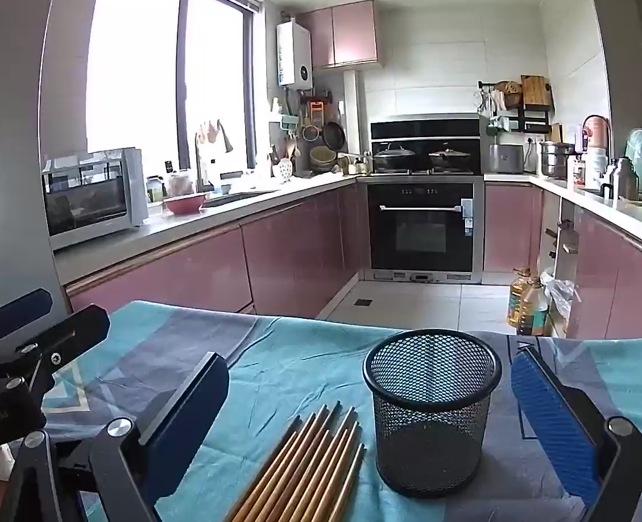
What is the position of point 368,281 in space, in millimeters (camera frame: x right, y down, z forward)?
(363, 157, 2651)

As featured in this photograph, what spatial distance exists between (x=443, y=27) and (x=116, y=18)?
2.474 m

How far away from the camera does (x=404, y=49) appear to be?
2534mm

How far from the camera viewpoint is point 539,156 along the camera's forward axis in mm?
1954

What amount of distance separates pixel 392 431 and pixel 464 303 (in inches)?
82.35

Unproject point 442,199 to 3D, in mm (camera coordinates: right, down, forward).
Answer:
(823, -424, 2268)

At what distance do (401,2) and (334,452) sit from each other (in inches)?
123.08

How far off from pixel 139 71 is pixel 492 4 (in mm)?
2717

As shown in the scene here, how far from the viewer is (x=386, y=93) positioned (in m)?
2.712

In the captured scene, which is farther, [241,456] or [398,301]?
[398,301]

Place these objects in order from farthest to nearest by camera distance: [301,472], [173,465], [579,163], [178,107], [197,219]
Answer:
[178,107] → [579,163] → [197,219] → [301,472] → [173,465]

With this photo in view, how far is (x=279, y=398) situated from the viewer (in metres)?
0.339

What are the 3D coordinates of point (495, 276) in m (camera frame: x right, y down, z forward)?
(1.236, 0.113, 2.276)

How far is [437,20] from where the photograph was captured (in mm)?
2338

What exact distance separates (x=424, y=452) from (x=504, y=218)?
2.306m

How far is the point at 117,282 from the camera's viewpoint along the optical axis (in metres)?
0.769

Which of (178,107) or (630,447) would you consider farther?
(178,107)

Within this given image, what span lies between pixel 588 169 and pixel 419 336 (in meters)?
1.719

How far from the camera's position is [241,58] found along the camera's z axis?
224.2cm

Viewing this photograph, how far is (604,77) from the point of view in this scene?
1.123 m

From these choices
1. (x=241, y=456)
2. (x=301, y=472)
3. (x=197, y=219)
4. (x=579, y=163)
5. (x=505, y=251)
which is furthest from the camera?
(x=505, y=251)

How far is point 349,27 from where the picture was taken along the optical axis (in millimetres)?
2391

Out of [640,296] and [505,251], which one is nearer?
[640,296]
